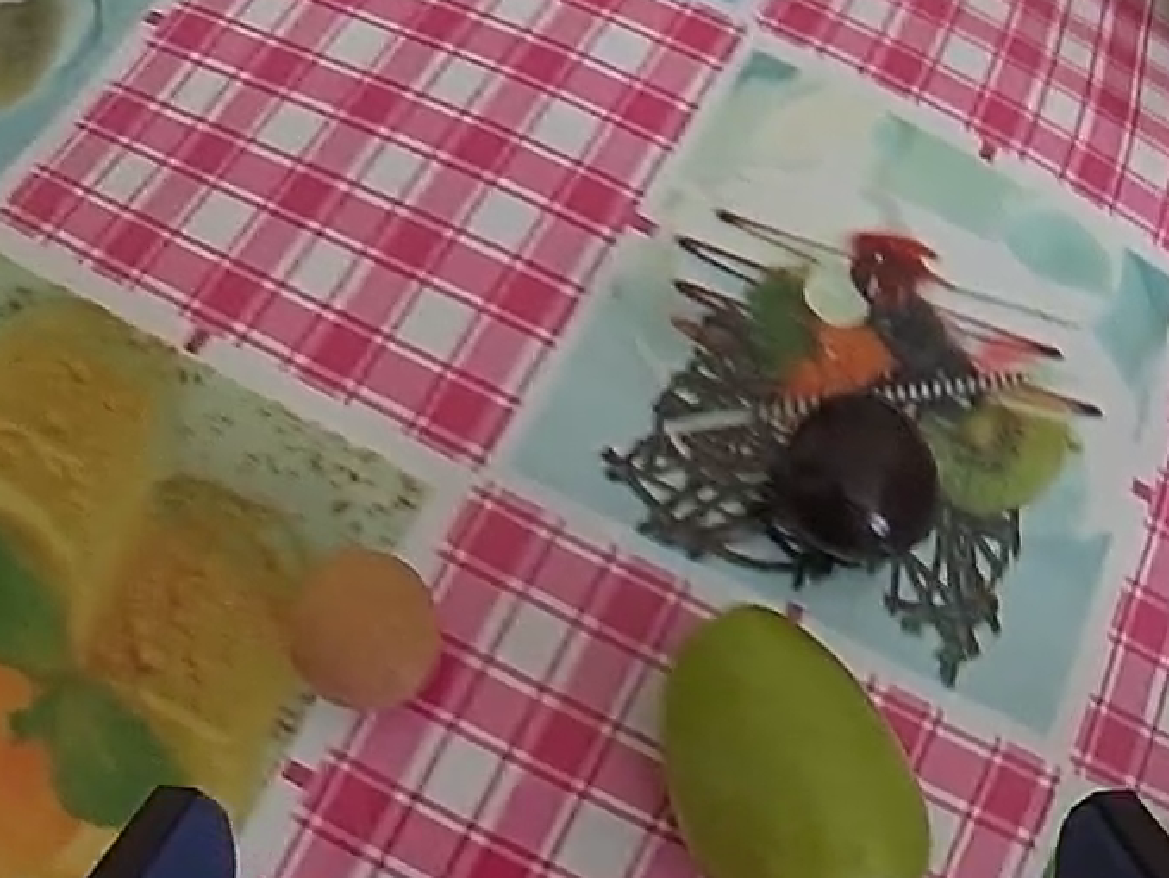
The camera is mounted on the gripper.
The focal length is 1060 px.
Suppose the small round tan fruit seen at column 361, row 618 is pushed on its right side, camera view. Does it slide toward the dark cherry seen at column 859, row 478?
no
Should the operator aim the camera further right or left to push the dark cherry seen at column 859, row 478 out of the frame sooner?
left
To move the view from the green fruit seen at column 800, row 813 over to the small round tan fruit seen at column 361, row 618, should the frame pan right or left?
left
If you spun the picture half a turn, which of the small round tan fruit seen at column 361, row 618 or the dark cherry seen at column 859, row 478 would sit lower in the frame?
the dark cherry
